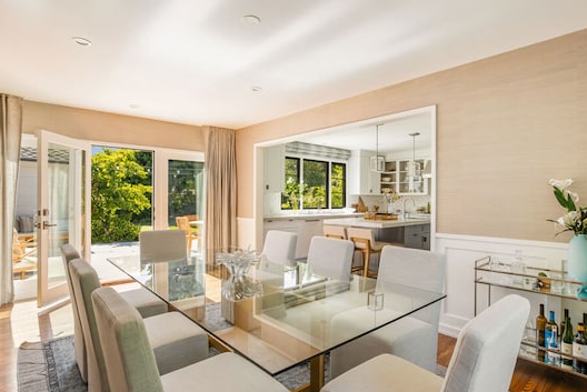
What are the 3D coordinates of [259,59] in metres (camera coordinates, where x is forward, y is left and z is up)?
(2.91, 0.29, 1.18)

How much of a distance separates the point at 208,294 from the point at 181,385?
768 millimetres

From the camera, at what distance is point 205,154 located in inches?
219

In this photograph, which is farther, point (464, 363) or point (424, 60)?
point (424, 60)

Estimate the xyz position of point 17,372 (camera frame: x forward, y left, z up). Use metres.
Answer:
(2.42, 1.96, -1.26)

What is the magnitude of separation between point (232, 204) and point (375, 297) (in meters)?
4.15

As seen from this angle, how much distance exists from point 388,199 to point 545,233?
524 cm

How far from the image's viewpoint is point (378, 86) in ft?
11.6

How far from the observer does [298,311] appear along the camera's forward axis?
5.80ft

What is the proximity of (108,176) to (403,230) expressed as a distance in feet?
22.7

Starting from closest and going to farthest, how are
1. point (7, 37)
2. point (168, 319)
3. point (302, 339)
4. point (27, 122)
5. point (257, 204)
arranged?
point (302, 339)
point (168, 319)
point (7, 37)
point (27, 122)
point (257, 204)

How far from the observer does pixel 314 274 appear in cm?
252

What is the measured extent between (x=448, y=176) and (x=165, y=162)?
4100 mm

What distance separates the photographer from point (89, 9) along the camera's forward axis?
7.12 feet

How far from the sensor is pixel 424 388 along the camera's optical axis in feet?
4.23

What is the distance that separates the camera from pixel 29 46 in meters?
2.71

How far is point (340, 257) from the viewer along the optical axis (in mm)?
2632

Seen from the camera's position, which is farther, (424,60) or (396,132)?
(396,132)

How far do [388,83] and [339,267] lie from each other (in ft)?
6.64

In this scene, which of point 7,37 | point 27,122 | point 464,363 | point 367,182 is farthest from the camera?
point 367,182

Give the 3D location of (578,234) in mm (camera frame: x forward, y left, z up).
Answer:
(2094, -1859, -254)

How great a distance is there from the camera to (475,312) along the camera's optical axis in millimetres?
2699

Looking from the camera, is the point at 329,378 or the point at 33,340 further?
the point at 33,340
